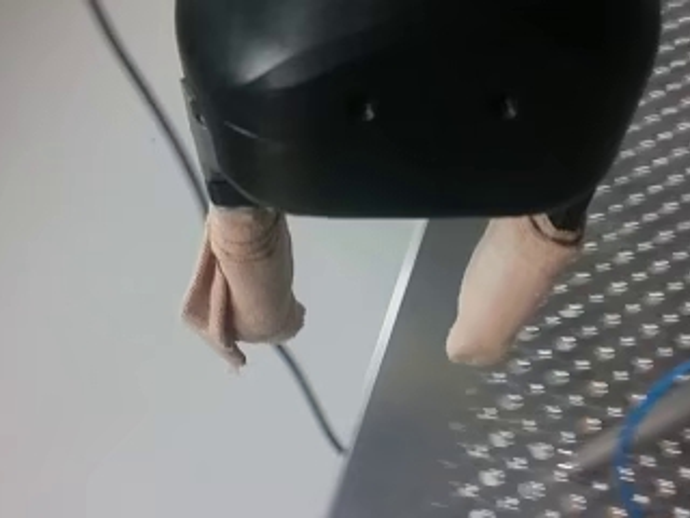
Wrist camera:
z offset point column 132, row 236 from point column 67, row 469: 2.4 in
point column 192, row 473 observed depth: 13.2 in
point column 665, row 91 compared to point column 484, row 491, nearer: Point column 484, row 491
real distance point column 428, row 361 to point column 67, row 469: 7.8 in
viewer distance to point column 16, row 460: 13.5 in
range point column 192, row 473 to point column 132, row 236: 5.9 in
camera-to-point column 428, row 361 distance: 13.9 in
